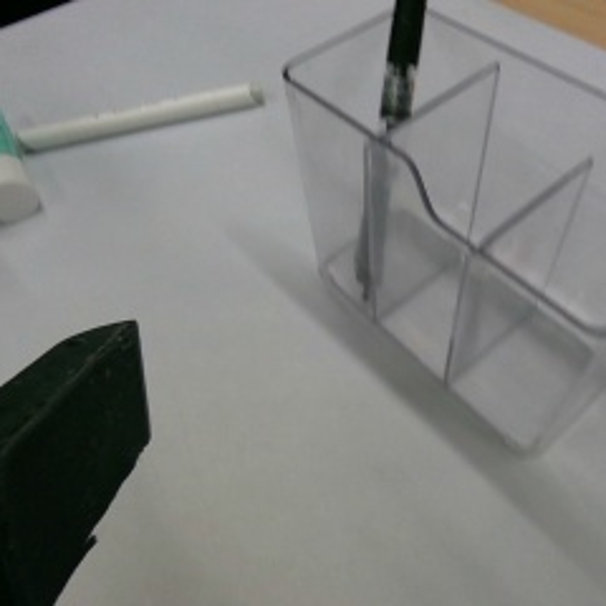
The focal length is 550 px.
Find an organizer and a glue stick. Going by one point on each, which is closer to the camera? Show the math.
Organizer: pixel (516, 218), depth ≈ 16.3 cm
Glue stick: pixel (6, 190), depth ≈ 27.5 cm
Depths: 16.3 < 27.5
Closer: organizer
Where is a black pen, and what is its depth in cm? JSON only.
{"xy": [367, 261], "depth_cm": 21.2}
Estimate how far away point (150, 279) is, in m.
0.261
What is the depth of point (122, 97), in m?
0.351
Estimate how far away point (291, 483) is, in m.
0.201
